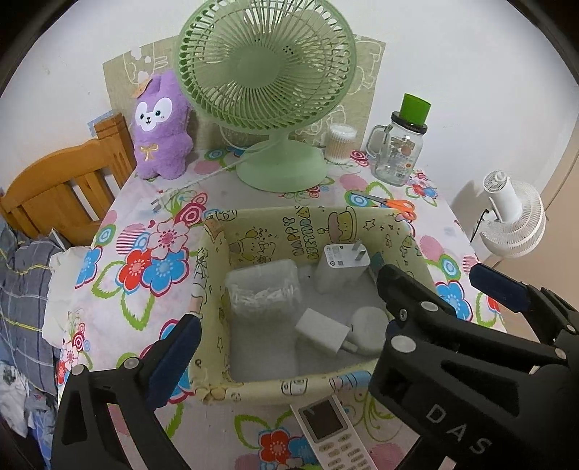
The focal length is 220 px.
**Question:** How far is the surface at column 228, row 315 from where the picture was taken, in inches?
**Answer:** Maybe 8.1 inches.

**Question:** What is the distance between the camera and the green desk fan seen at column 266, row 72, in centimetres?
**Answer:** 17.3 centimetres.

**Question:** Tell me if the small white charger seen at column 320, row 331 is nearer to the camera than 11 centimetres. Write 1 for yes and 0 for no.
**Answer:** 0

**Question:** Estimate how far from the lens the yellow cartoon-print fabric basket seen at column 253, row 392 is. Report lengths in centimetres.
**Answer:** About 11.1 centimetres.

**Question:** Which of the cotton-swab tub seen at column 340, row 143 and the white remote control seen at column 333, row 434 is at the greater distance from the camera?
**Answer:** It would be the cotton-swab tub.

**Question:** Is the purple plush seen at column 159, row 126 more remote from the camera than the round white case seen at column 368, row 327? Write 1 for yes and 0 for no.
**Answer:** 1

